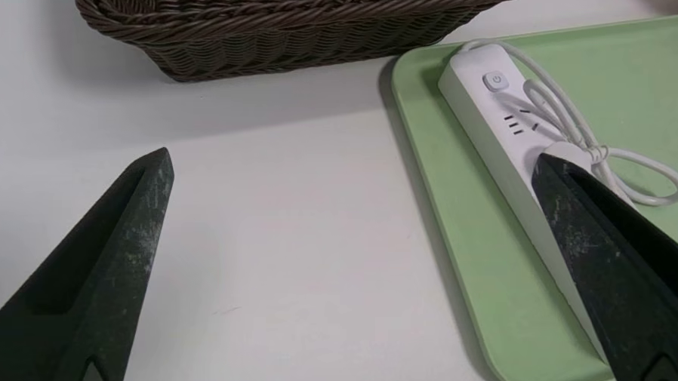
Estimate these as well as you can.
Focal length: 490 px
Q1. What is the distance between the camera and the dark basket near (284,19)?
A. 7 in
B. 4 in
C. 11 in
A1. C

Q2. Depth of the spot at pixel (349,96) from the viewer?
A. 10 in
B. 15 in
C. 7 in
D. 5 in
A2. B

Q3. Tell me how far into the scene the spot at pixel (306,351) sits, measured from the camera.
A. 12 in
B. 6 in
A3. A

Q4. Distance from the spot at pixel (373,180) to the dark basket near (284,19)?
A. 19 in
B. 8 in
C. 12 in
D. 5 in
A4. D

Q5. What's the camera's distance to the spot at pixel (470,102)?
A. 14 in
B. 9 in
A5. A

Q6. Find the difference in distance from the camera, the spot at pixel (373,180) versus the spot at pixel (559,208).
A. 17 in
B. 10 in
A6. B

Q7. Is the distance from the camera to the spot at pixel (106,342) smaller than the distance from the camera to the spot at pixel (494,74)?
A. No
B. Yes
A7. B

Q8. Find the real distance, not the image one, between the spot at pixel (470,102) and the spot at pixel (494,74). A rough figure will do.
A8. 1 in

